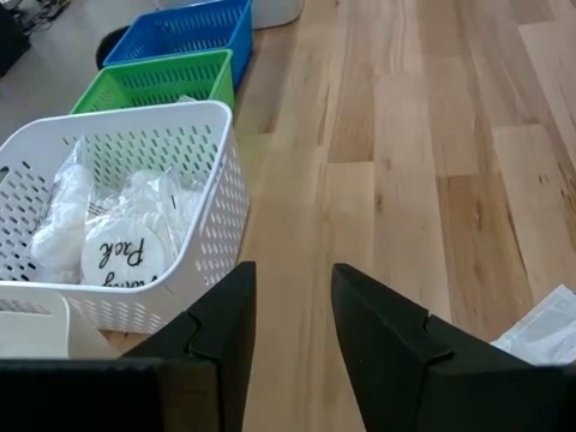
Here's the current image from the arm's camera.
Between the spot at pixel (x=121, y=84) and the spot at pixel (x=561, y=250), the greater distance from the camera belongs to the spot at pixel (x=121, y=84).
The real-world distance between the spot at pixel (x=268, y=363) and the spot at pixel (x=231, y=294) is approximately 16.5 centimeters.
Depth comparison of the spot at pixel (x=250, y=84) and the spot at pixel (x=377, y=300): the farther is the spot at pixel (x=250, y=84).
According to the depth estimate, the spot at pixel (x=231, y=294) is 8.3 centimeters from the camera.
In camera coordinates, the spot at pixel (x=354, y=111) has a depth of 36.4 centimeters.
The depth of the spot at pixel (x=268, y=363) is 23.2 centimeters.
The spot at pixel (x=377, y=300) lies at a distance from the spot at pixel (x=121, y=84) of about 41.5 centimeters.
